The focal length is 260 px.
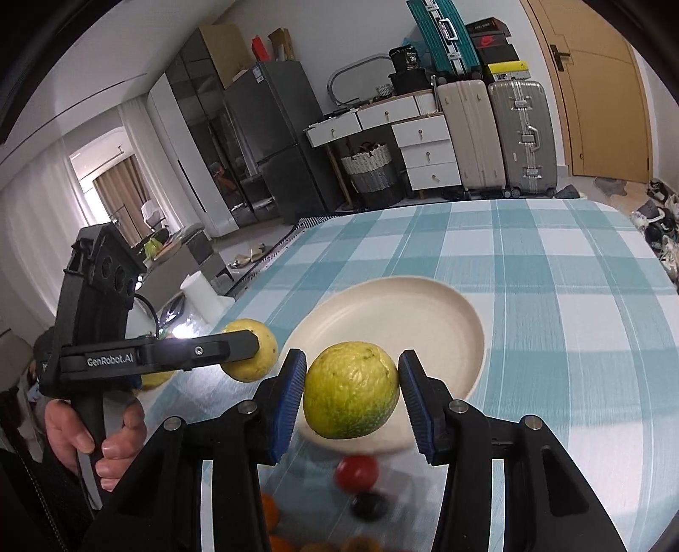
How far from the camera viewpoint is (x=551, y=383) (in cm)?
15.3

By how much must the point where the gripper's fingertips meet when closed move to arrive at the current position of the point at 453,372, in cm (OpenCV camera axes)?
(8.3, 2.8, 6.8)

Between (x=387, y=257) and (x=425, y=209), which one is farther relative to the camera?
(x=425, y=209)

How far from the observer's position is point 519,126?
0.989 metres

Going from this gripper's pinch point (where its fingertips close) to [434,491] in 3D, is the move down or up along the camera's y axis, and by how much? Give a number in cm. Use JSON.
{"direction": "down", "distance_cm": 9.7}

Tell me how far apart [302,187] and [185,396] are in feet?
6.356

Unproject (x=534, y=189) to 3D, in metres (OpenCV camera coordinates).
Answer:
(1.080, -0.620, 1.173)

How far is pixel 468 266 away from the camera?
30.1 cm

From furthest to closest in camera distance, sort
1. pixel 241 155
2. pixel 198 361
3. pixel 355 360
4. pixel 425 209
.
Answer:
1. pixel 241 155
2. pixel 425 209
3. pixel 198 361
4. pixel 355 360

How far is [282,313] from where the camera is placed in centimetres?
36.7

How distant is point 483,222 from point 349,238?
0.243 metres

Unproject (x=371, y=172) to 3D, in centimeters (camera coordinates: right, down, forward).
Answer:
(13.2, -82.3, 163.0)

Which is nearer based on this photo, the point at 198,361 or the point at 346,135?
the point at 198,361

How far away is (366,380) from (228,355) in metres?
0.102

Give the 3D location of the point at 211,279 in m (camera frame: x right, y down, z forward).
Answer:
(-0.941, -0.099, 1.574)

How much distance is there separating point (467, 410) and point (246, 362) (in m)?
0.147

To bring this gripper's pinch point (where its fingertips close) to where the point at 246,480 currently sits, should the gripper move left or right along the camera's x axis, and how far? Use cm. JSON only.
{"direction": "left", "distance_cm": 2.4}

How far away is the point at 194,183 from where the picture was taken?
2554 millimetres

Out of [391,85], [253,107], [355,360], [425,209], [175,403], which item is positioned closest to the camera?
[355,360]

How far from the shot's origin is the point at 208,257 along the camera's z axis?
1.561 meters

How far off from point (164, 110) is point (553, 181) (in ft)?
12.523

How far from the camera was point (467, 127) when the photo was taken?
1.162 m

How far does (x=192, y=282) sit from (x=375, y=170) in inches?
56.63

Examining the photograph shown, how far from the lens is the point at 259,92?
1441 mm

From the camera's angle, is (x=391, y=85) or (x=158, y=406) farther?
(x=391, y=85)

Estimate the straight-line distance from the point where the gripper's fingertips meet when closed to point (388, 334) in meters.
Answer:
0.134

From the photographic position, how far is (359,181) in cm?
172.8
